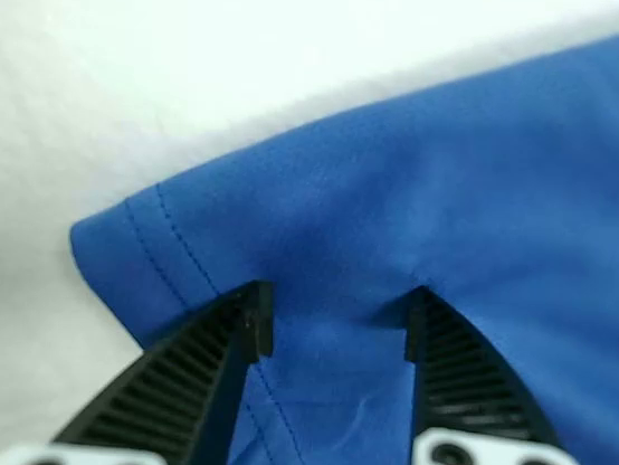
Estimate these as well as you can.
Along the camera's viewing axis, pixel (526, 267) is 129 millimeters out.
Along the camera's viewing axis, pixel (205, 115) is 127 millimeters out.
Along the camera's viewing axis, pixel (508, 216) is 124 millimeters out.
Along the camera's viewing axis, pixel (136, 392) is 91 millimeters out.
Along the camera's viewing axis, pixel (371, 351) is 137 millimeters out.
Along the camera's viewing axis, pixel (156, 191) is 129 millimeters out.
